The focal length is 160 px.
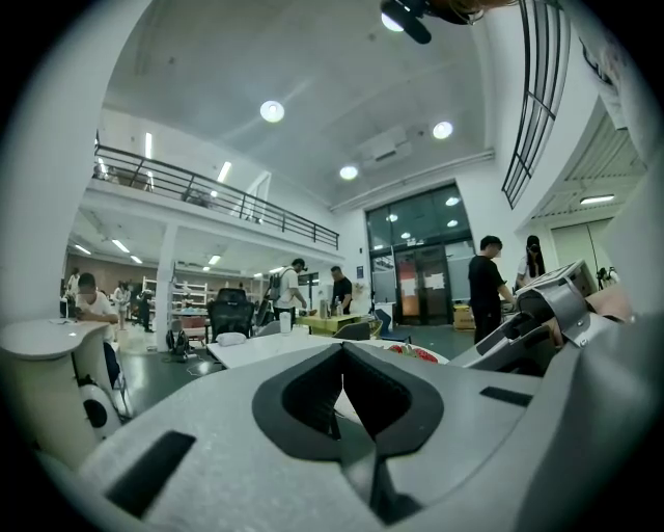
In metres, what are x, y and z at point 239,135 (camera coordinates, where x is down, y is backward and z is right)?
(-3.628, -3.178, -2.733)

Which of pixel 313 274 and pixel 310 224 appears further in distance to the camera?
pixel 313 274

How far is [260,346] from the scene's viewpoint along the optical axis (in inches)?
34.27

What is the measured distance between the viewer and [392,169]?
5000mm

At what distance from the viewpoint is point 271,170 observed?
442.4 cm

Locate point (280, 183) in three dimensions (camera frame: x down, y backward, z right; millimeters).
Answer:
(-2792, -4762, -1920)

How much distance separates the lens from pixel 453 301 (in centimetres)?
409.4

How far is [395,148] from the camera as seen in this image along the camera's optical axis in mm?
3620

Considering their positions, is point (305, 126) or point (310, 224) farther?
point (310, 224)

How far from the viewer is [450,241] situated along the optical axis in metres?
4.351

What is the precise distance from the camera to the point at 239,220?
319.7cm

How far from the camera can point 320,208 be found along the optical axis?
6135mm

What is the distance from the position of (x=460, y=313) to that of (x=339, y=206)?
556.5cm

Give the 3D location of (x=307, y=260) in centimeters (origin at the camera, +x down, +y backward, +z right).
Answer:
(-20.7, -537.7, -104.2)

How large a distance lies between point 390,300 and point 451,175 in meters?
4.818

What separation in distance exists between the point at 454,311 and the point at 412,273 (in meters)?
1.845

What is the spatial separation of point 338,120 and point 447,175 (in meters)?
3.872

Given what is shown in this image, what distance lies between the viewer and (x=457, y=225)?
4264 mm

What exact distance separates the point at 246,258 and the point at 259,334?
3.789m

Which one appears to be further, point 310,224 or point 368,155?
point 310,224

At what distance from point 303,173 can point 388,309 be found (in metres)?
5.536

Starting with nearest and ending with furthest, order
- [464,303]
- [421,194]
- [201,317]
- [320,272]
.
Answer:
[201,317]
[464,303]
[421,194]
[320,272]

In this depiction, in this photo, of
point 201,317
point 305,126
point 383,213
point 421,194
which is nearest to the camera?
point 201,317
